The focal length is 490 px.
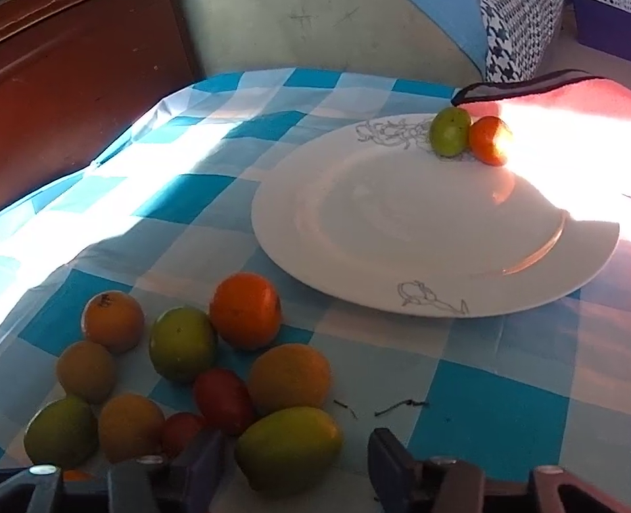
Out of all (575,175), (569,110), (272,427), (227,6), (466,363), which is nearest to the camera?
(272,427)

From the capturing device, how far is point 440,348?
0.19m

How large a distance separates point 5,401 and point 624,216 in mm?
355

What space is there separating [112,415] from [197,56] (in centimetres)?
47.5

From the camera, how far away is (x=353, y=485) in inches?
6.08

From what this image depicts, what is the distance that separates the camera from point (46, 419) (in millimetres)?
170

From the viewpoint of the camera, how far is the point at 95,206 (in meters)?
0.35

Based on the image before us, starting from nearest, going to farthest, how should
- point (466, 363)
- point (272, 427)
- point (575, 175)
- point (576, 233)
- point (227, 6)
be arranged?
point (272, 427) → point (466, 363) → point (576, 233) → point (575, 175) → point (227, 6)

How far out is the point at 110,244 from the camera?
0.975ft

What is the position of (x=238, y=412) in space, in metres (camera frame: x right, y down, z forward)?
(-0.028, 0.056, 0.170)

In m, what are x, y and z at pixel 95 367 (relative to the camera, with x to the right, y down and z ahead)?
(-0.097, 0.047, 0.196)

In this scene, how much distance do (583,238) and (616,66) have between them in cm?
153.9

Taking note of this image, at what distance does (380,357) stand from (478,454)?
5.7cm

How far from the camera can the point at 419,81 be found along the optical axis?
440mm

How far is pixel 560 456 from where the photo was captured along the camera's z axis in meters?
0.15

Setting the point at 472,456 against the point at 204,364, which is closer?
the point at 472,456

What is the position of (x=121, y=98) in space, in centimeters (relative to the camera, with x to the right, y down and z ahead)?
(-18.9, -16.2, 44.3)

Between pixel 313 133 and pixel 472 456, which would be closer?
pixel 472 456

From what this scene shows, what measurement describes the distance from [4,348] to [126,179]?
0.598 feet

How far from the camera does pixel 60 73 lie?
37.3cm

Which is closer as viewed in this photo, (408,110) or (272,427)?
(272,427)

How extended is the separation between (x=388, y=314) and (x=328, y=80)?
315 mm

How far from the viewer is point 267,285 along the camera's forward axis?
0.20 m
